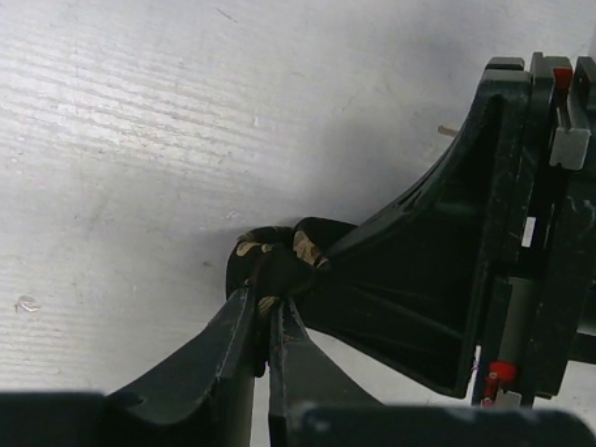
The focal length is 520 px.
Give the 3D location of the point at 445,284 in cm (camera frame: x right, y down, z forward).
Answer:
(4.7, 1.9, 16.4)

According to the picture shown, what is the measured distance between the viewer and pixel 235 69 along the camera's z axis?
0.683ft

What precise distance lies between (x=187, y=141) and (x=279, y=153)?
0.038 meters

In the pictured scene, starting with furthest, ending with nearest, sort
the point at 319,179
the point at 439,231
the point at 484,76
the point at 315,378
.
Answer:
the point at 319,179, the point at 439,231, the point at 484,76, the point at 315,378

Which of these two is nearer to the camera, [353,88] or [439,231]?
[439,231]

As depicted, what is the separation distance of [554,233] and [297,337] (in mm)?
71

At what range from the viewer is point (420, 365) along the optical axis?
173mm

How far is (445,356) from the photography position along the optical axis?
16.9cm

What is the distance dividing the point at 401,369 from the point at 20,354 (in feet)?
0.477

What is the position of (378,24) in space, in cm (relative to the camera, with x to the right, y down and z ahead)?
(3.4, -8.5, 22.4)

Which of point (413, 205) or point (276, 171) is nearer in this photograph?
point (413, 205)

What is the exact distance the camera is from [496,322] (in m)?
0.146

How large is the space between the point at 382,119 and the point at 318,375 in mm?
163

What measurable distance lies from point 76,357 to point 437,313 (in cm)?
14.0

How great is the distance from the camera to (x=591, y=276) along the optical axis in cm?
12.8

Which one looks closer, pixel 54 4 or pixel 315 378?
pixel 315 378

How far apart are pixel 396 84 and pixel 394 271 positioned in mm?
96

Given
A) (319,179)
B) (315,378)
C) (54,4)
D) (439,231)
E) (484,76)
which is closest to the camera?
(315,378)

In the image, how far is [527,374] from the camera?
0.144 meters

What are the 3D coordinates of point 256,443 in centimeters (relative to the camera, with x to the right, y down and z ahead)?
(-0.3, 1.8, 4.2)

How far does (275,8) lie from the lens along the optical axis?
211mm

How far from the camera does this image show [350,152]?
22.6 centimetres

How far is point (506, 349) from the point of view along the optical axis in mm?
148
